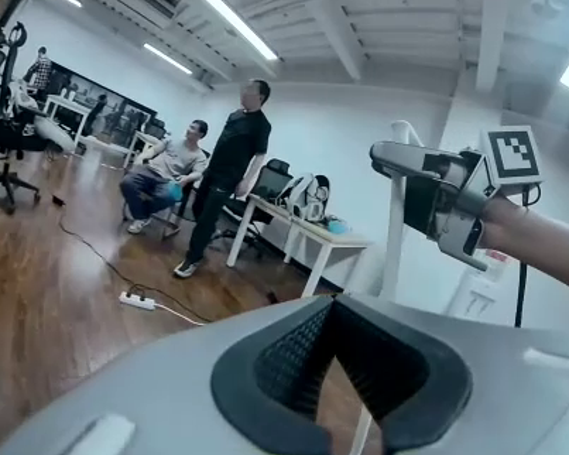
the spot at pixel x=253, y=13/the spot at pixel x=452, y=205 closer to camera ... The spot at pixel x=452, y=205
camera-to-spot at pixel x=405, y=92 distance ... 2.0 m
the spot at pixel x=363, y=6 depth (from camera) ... 1.4 m
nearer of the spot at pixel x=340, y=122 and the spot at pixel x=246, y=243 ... The spot at pixel x=340, y=122
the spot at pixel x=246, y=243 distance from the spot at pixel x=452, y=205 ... 2.9 m
